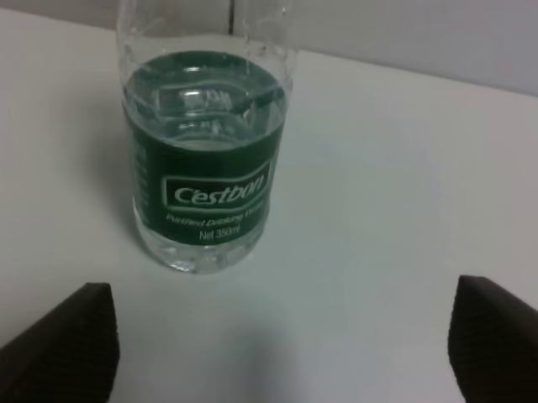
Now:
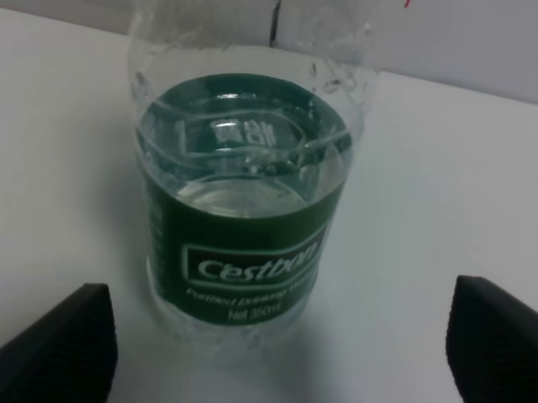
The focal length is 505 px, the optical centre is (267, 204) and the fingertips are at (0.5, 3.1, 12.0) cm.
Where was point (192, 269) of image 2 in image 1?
[170, 197]
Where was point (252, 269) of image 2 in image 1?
[215, 194]
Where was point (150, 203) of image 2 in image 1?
[136, 147]
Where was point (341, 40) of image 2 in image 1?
[266, 18]
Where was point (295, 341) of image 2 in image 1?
[254, 262]
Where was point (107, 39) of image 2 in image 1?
[93, 32]
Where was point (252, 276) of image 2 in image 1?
[215, 200]
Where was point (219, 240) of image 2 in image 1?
[189, 170]
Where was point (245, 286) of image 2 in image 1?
[211, 209]
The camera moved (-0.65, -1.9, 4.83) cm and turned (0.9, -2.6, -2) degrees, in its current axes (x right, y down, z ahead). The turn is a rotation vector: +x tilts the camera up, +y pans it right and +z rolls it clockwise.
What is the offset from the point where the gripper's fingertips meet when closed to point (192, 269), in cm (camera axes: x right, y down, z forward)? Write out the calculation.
In image 1: (170, 197)
Lens distortion: small
With the camera's turn undone = (170, 197) rotated by (-0.9, 2.6, 2) degrees = (194, 202)
Parallax in y = 202 - 269 = -67 px
Pixels from centre = 202 - 204 = -2 px
Depth = (focal length × move down - pixels from centre × move ahead) / parallax = (505 × (-1.9) - (-2) × 4.83) / (-67) = (-959.5 - (-9.66)) / (-67) = -949.84 / (-67) = 14.2 cm
Right of the camera = (x - centre x) × depth / focal length = (192 - 267) × 14.2 / 505 = -2.1 cm
Down from the camera = (y - centre y) × depth / focal length = (269 - 204) × 14.2 / 505 = 1.8 cm
Offset = (right, down, depth) - fingertips = (-2.1, 1.8, 14.2) - (0.5, 3.1, 12.0) = (-2.6, -1.3, 2.2) cm
Would closing now pinch that exact spot? no
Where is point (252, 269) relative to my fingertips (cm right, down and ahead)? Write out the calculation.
In image 1: (215, 194)
Lens distortion: small
With the camera's turn undone = (215, 194) rotated by (-0.9, 2.6, 2) degrees = (238, 201)
Parallax in y = 201 - 269 = -68 px
Pixels from centre = 201 - 204 = -3 px
Depth = (focal length × move down - pixels from centre × move ahead) / parallax = (505 × (-1.9) - (-3) × 4.83) / (-68) = (-959.5 - (-14.49)) / (-68) = -945.01 / (-68) = 13.9 cm
Right of the camera = (x - centre x) × depth / focal length = (252 - 267) × 13.9 / 505 = -0.4 cm
Down from the camera = (y - centre y) × depth / focal length = (269 - 204) × 13.9 / 505 = 1.8 cm
Offset = (right, down, depth) - fingertips = (-0.4, 1.8, 13.9) - (0.5, 3.1, 12.0) = (-0.9, -1.3, 1.9) cm
Would closing now pinch that exact spot? no
